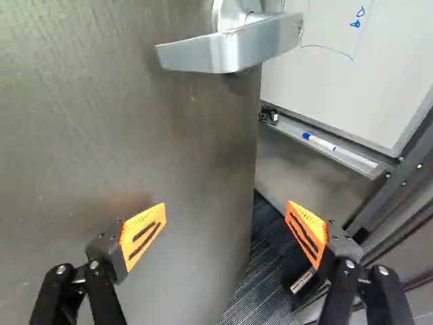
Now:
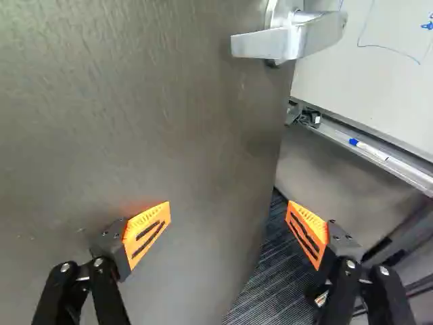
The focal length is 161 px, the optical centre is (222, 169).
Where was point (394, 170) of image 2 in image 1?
[341, 159]
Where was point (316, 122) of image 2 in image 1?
[275, 119]
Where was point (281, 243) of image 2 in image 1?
[259, 237]
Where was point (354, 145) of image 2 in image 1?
[307, 139]
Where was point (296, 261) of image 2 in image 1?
[273, 253]
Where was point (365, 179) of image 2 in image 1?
[323, 169]
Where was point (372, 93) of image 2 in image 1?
[317, 89]
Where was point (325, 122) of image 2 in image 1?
[283, 119]
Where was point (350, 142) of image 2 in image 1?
[303, 136]
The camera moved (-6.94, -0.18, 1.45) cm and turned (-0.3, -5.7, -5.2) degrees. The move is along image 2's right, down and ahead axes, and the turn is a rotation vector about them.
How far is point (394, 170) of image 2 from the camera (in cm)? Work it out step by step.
Match in image 1: (341, 159)
Lens distortion: too large to triangulate
Depth by eye ≈ 42.9 cm
